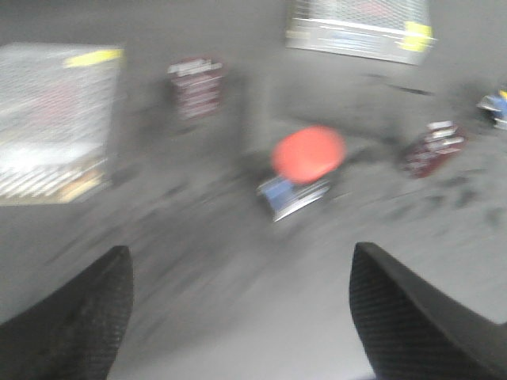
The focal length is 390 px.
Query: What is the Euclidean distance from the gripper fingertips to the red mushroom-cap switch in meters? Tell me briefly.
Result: Approximately 0.168 m.
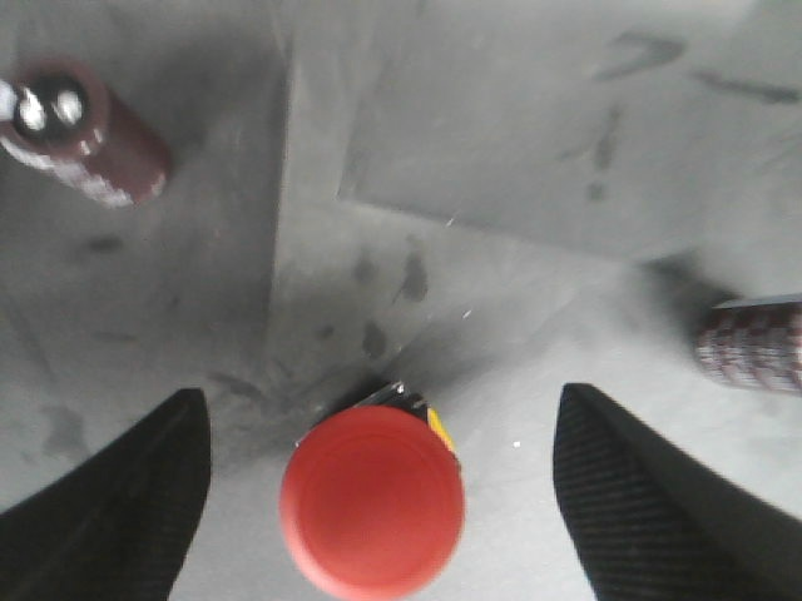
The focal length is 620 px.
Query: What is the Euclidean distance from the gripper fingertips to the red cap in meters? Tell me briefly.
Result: Approximately 0.023 m.
